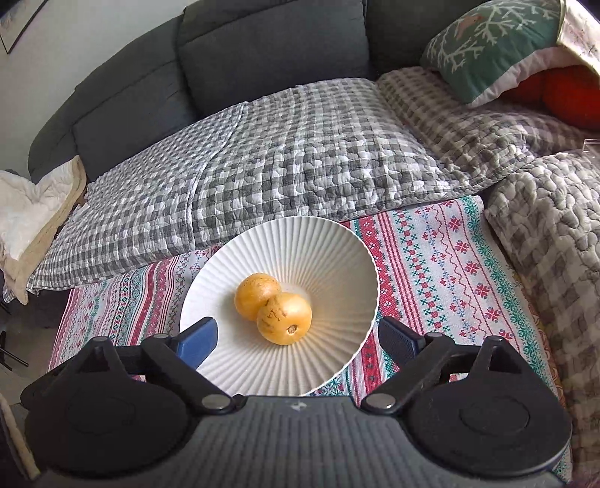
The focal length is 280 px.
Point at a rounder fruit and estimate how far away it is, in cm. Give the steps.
Position in the image: (255, 291)
Opposite edges: (238, 312), (271, 276)
Apparent size = sqrt((271 - 238)^2 + (312 - 276)^2) = 49 px
True size: about 5.0 cm
Depth = focal length * true size / apparent size = 280 * 5.0 / 49 = 28.6 cm
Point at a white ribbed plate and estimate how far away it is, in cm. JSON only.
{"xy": [338, 255], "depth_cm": 28.9}
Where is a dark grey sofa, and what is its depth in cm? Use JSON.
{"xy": [262, 48], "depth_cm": 61.5}
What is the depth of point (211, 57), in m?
0.655
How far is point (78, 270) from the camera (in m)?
0.494
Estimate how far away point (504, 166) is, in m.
0.254
